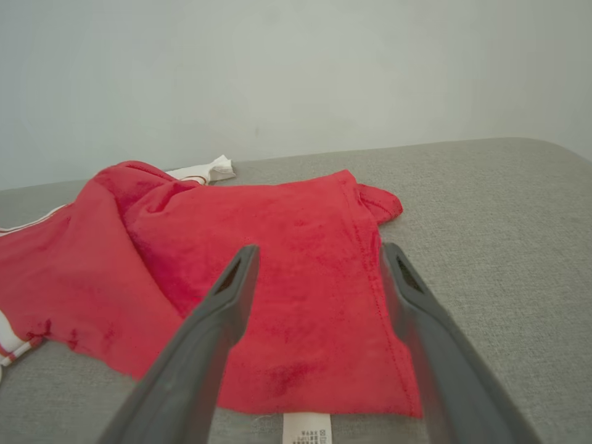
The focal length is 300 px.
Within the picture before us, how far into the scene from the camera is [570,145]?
54.9 cm

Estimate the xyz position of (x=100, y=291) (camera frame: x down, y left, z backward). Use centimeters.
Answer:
(5.1, 14.1, -22.8)

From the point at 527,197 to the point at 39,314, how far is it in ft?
1.407

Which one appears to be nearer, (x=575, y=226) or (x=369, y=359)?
(x=369, y=359)

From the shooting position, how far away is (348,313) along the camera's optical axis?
0.623 feet

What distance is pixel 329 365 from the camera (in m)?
0.166

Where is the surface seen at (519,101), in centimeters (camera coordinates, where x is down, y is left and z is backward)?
(-22.7, -41.6, -52.7)

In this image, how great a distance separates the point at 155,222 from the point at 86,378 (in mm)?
125

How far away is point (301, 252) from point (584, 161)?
381 mm

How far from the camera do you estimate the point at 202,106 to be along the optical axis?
0.607 m

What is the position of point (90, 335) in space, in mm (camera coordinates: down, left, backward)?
(75, 136, -207)

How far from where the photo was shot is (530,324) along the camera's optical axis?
0.165 metres

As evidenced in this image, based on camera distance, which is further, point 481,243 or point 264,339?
point 481,243

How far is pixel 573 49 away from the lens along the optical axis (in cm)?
47.5

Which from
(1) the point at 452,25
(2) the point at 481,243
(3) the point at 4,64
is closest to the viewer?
(2) the point at 481,243

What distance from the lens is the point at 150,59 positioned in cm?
57.5

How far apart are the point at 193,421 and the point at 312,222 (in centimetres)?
19.9

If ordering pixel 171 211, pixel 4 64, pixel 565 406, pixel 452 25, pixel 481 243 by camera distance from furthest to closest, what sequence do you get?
1. pixel 4 64
2. pixel 452 25
3. pixel 171 211
4. pixel 481 243
5. pixel 565 406

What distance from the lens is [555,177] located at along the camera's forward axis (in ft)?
0.988

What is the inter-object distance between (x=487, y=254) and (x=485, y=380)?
7.70 inches

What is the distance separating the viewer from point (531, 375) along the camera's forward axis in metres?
0.144

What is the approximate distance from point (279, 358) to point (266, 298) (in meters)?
0.045

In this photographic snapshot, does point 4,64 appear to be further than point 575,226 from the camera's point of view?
Yes
